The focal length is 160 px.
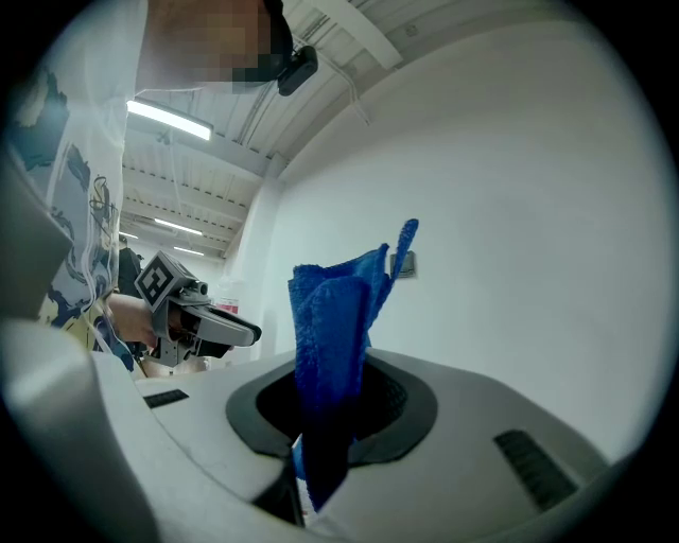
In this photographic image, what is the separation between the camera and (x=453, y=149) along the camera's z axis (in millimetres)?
448

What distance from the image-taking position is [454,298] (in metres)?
0.390

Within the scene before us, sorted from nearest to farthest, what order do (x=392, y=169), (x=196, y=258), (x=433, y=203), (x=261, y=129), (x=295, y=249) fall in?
(x=433, y=203), (x=392, y=169), (x=295, y=249), (x=261, y=129), (x=196, y=258)

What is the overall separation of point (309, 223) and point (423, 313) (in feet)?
3.003

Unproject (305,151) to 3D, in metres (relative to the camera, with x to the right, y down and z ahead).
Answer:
(-0.329, -1.108, 1.296)

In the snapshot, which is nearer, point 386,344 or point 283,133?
point 386,344

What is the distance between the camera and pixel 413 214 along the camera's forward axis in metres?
0.546

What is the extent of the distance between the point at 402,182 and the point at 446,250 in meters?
0.354

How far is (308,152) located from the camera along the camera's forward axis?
1300 millimetres

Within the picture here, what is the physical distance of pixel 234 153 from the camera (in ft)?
4.700

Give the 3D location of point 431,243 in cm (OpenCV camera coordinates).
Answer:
(29.7, -8.2, 47.7)

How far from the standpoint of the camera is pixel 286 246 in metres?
1.280

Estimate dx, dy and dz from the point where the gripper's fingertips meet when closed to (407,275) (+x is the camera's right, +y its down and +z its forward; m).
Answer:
(0.237, -0.031, 0.412)

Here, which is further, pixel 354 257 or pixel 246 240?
pixel 246 240

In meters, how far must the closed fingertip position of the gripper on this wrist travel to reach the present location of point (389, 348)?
0.484

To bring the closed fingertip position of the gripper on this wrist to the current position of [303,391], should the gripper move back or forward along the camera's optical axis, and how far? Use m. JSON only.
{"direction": "back", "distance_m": 0.048}

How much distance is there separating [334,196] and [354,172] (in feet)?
0.622

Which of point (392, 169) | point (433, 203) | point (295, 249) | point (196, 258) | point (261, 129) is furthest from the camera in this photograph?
point (196, 258)

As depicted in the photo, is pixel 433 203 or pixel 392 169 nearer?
pixel 433 203

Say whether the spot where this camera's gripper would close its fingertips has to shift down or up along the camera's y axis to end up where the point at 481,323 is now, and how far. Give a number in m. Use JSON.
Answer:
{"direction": "down", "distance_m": 0.089}

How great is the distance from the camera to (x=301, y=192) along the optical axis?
1299 millimetres

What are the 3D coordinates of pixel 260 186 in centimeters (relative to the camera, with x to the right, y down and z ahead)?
(-95.5, -99.3, 168.9)

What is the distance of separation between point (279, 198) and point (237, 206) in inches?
67.57

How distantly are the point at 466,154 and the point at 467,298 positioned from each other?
19.83 inches

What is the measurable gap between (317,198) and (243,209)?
2543 millimetres

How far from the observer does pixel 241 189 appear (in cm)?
230.3

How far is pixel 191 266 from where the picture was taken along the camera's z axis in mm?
3610
